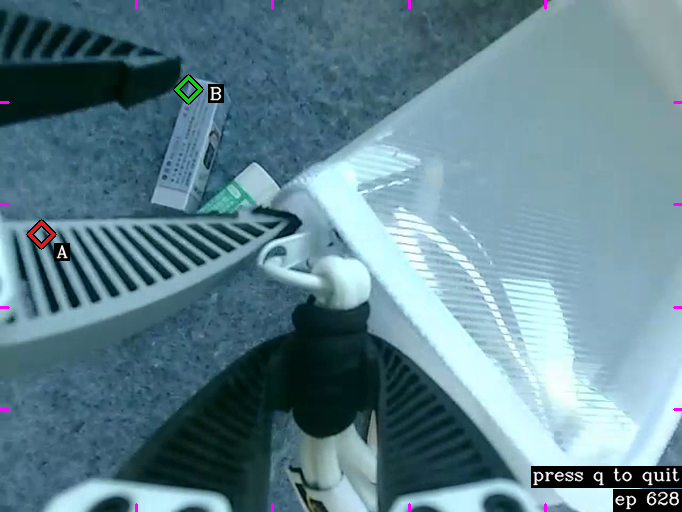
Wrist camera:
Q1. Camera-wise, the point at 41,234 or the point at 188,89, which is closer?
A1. the point at 41,234

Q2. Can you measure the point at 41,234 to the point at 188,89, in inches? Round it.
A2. roughly 6 inches

